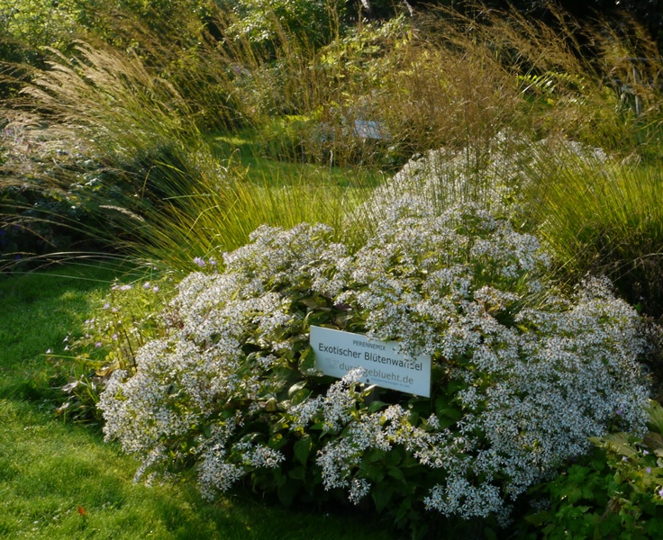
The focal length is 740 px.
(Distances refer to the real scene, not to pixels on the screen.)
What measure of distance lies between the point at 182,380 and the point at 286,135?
2474 mm

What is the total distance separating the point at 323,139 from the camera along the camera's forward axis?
4.80m

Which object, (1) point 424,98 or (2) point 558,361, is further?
(1) point 424,98

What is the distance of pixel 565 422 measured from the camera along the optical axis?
2.75m

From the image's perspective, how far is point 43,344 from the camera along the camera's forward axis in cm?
465

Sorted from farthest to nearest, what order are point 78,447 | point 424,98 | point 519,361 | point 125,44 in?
point 125,44 → point 424,98 → point 78,447 → point 519,361

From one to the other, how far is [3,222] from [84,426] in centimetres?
264

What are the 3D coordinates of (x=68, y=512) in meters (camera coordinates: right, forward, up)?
(-1.10, 3.07, -1.01)

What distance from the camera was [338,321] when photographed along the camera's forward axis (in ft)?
10.7

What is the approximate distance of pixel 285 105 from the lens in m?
4.84

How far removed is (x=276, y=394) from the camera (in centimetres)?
309

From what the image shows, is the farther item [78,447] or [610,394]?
[78,447]

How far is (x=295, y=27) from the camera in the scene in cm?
1076

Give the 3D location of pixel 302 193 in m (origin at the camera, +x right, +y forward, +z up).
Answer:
(-0.18, 4.50, 0.47)

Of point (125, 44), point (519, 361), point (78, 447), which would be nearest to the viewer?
point (519, 361)

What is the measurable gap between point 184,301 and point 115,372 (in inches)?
16.6

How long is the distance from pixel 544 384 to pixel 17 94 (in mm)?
8789

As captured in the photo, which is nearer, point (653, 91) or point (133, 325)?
point (133, 325)

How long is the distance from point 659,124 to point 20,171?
427 centimetres

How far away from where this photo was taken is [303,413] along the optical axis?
275 centimetres

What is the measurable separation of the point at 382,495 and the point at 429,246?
1.15m

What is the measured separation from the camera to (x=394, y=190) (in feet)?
14.9

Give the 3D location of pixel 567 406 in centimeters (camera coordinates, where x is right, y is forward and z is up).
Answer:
(91, 283, -52)
